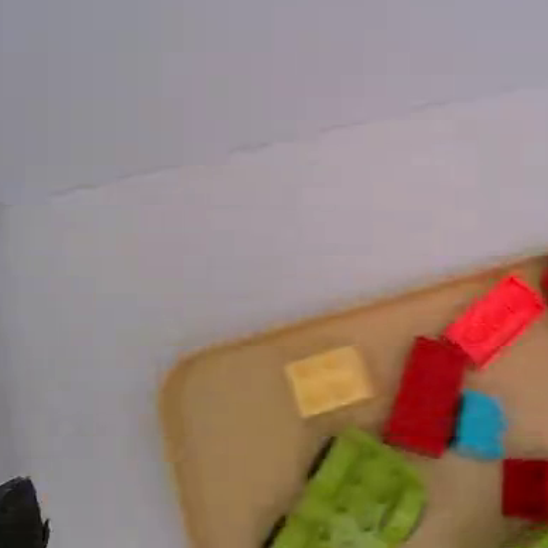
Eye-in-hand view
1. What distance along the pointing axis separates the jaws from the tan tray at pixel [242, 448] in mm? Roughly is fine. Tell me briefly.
174 mm.
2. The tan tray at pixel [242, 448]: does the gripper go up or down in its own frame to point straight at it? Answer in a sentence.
In the tool frame, the vertical direction toward the tan tray at pixel [242, 448] is down.
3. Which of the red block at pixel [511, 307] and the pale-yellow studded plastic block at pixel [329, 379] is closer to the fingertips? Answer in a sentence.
Closer one's the pale-yellow studded plastic block.
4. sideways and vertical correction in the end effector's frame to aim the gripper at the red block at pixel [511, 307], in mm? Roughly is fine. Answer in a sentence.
The sideways and vertical offset from the gripper's axis to the red block at pixel [511, 307] is 125 mm right and 78 mm down.
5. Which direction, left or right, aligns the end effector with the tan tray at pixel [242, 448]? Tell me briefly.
Left, judging by the image.
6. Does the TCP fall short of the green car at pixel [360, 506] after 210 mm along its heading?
No
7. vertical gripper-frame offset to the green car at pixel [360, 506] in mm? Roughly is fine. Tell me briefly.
147 mm down.
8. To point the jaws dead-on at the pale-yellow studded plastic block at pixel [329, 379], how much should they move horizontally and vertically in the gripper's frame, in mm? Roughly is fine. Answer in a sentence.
It's 11 mm right and 101 mm down in the gripper's frame.
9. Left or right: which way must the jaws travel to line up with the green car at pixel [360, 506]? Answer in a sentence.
It's right for the green car at pixel [360, 506].
